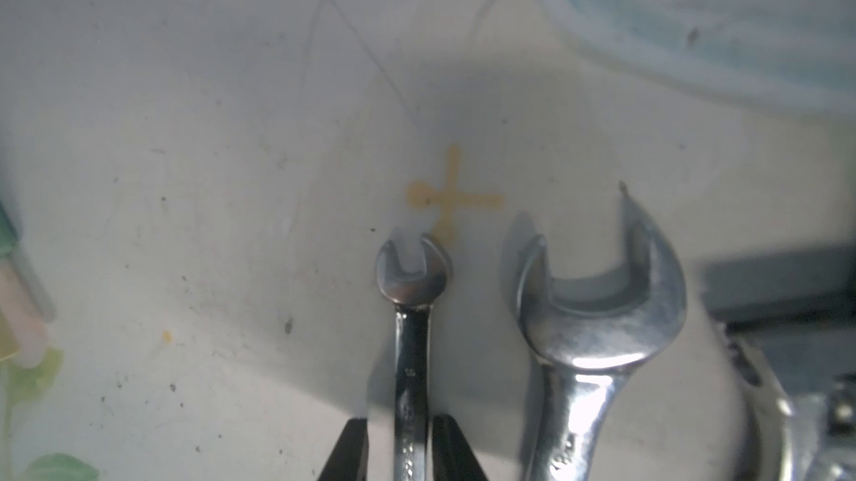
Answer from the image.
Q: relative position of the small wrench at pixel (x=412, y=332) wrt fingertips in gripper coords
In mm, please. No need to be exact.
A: 3 right, then 26 up, then 6 forward
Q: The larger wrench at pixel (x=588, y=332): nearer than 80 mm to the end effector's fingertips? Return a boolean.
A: true
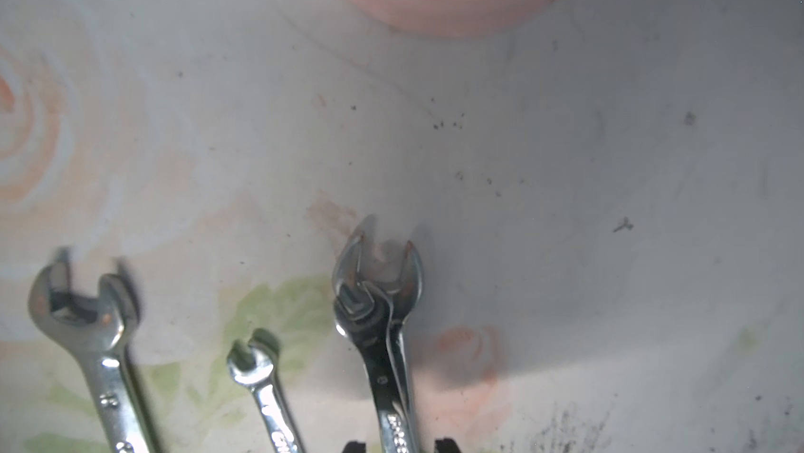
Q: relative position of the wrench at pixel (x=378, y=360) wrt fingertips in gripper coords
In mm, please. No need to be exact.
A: 5 left, then 18 up, then 16 forward
